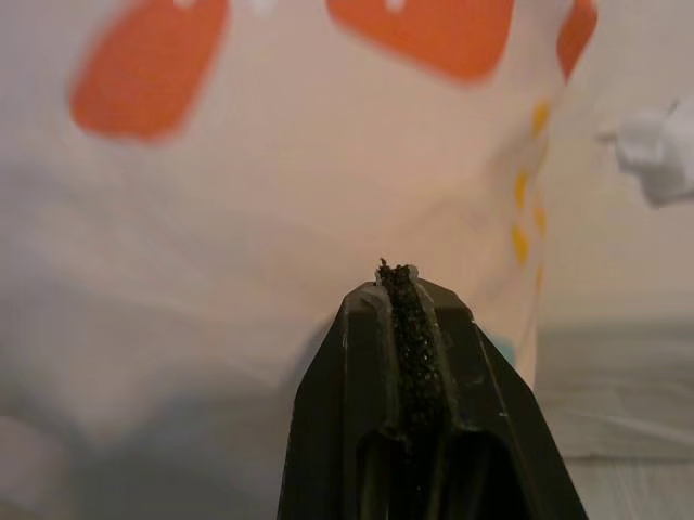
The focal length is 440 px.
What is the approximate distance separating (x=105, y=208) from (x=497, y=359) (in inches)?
4.41

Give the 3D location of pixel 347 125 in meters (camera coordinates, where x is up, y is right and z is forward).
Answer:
(0.038, 0.001, 0.130)

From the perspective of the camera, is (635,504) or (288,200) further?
(635,504)

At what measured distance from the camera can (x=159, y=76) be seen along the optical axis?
0.134 m

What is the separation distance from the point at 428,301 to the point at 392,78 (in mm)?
84

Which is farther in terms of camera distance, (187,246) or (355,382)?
(187,246)

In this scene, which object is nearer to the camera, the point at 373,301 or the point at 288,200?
the point at 373,301

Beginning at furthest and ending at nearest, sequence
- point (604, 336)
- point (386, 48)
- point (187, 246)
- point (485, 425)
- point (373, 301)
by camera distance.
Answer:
point (604, 336) → point (386, 48) → point (187, 246) → point (373, 301) → point (485, 425)

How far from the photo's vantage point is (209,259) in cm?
11.9

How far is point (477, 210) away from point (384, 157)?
0.131 feet

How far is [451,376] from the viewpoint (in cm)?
6.6

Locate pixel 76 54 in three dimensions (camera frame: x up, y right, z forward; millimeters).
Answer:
(63, -85, 141)

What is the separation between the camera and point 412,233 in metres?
0.132

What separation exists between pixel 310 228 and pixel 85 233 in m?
0.065

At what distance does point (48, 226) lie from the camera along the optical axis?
5.11 inches

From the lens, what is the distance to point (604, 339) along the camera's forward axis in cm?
25.3

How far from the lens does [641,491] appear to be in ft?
1.813

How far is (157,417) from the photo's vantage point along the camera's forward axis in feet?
0.406

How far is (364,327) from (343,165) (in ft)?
0.209

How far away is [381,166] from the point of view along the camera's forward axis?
0.130 meters

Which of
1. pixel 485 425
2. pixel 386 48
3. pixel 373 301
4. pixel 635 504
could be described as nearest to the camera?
pixel 485 425

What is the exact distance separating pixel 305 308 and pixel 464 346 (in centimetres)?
5.8

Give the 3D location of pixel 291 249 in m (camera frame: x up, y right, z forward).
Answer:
(0.001, -0.015, 0.121)
